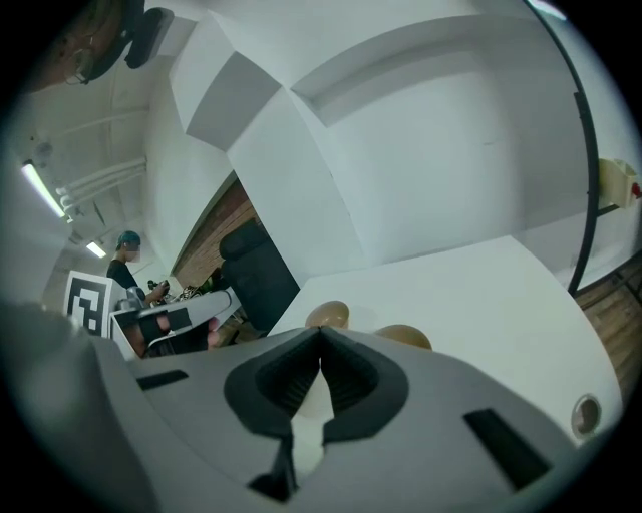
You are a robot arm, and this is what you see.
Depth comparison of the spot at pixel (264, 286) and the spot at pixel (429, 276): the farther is the spot at pixel (264, 286).
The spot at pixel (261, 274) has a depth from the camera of thirty-five inches.
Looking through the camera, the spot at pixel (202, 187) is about thirty-three inches away.
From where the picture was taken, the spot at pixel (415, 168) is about nineteen inches away.
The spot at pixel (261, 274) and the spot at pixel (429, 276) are thirty-four inches apart.
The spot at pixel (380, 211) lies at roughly twenty-four inches from the camera.
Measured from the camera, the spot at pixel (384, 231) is twenty-five inches away.
